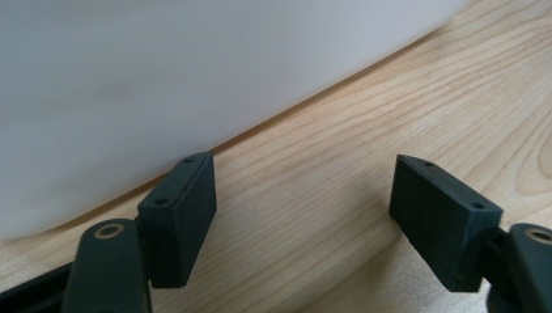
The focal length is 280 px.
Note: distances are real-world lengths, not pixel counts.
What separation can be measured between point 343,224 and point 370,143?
3.8 centimetres

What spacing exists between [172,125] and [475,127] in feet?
0.413

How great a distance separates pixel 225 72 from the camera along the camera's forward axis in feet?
0.271

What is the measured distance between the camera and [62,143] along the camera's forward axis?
0.218ft

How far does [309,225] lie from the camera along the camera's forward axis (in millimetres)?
102

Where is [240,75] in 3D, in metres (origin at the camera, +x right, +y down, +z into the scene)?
(-0.011, -0.025, 0.087)

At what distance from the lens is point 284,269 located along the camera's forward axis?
9.4 cm

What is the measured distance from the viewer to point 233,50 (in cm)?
7.8

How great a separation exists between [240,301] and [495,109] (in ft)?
0.451

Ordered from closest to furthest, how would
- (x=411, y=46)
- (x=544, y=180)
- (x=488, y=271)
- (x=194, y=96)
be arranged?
(x=488, y=271) < (x=194, y=96) < (x=544, y=180) < (x=411, y=46)

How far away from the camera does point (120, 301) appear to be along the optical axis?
0.043 metres

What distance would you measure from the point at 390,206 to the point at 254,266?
0.053 metres

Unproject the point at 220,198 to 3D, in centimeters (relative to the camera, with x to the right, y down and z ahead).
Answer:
(-2.1, 1.6, 10.7)

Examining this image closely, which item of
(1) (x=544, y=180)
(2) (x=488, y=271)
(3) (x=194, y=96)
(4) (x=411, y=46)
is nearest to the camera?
(2) (x=488, y=271)

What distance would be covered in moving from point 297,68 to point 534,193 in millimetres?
103

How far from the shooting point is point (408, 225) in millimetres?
84

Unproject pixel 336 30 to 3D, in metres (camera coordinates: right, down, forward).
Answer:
(0.021, -0.043, 0.098)

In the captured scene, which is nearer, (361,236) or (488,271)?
(488,271)

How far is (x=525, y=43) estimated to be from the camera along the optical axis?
153 millimetres

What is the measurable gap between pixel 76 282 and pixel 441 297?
0.100 meters

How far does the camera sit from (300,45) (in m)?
0.092

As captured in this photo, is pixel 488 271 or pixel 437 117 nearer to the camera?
pixel 488 271
